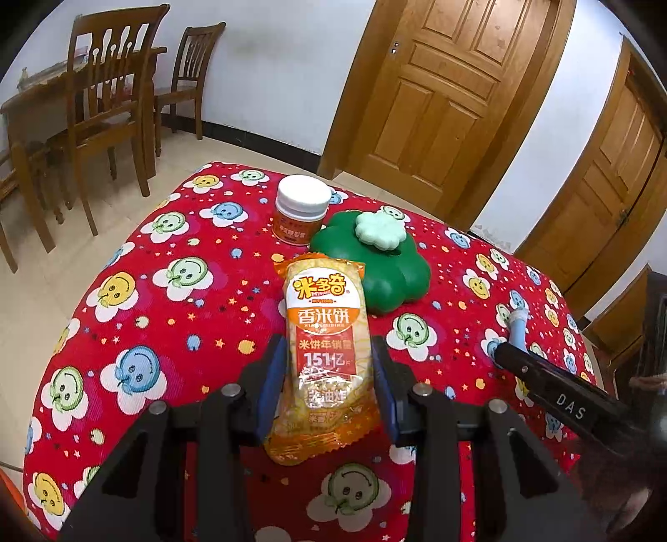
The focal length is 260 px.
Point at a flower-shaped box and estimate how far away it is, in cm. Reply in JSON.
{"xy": [375, 263], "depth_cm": 17.1}
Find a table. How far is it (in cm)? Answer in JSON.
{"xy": [175, 309], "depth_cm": 13.1}
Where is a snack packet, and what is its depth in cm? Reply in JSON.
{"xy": [327, 359], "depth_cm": 10.3}
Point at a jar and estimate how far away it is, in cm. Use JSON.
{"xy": [301, 213], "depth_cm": 17.7}
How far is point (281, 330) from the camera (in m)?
0.144
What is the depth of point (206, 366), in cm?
11.6
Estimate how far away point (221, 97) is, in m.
1.339
